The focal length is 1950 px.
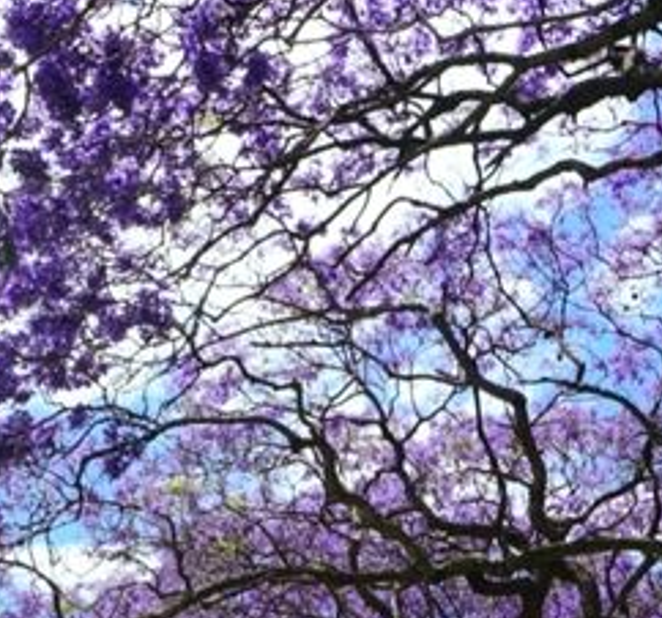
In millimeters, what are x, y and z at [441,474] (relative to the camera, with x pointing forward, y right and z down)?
(13938, 794, 1187)

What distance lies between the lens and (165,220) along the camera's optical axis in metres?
9.34

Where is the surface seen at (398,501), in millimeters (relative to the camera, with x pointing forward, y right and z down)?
(14427, 499, 1433)

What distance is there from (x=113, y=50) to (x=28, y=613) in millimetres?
6629

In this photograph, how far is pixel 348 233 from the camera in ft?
33.6

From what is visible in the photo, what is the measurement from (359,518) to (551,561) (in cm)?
223

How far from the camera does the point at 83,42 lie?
8757mm

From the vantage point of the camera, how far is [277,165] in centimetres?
861

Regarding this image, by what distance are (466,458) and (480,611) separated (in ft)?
3.63

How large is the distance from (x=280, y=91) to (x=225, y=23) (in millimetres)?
657

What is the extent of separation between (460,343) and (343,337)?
77 cm

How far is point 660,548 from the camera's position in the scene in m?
8.23

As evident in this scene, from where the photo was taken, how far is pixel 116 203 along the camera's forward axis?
908cm

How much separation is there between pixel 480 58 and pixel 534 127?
0.36 meters

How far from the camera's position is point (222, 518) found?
1392 cm

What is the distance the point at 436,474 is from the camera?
13.9 m

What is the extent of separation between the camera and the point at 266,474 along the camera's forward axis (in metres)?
13.9

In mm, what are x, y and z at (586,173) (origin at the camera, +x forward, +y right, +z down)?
(8567, 1110, -585)
